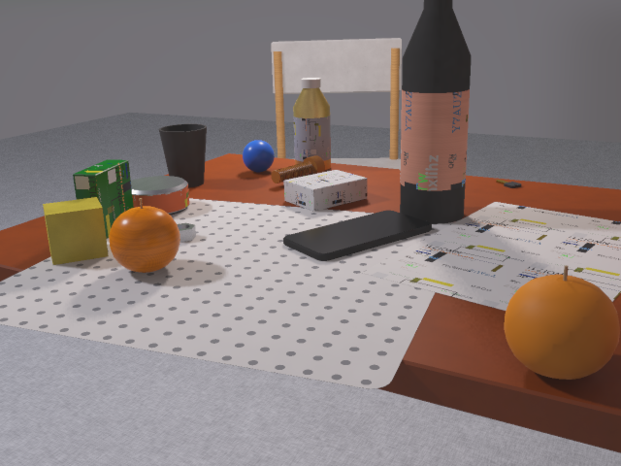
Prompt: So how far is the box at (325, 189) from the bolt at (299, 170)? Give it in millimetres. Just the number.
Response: 142

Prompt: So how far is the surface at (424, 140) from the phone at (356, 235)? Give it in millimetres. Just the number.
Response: 135

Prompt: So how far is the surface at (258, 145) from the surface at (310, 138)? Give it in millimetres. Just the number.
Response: 81

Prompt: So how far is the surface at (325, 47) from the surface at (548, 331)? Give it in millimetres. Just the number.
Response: 1894

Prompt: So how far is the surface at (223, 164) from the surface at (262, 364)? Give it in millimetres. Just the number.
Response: 677

